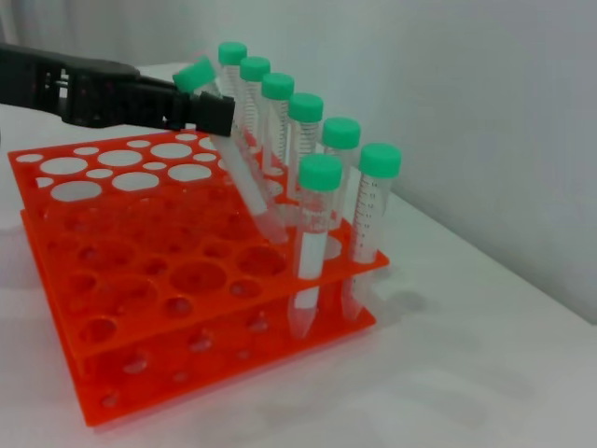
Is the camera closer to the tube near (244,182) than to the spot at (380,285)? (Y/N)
Y

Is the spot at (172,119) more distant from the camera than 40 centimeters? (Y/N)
N

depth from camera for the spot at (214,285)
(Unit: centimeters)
About 30.6 centimeters

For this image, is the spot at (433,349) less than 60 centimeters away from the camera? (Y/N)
Y

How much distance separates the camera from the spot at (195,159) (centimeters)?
About 41.6 centimeters

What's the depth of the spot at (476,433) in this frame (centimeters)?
About 30.1 centimeters

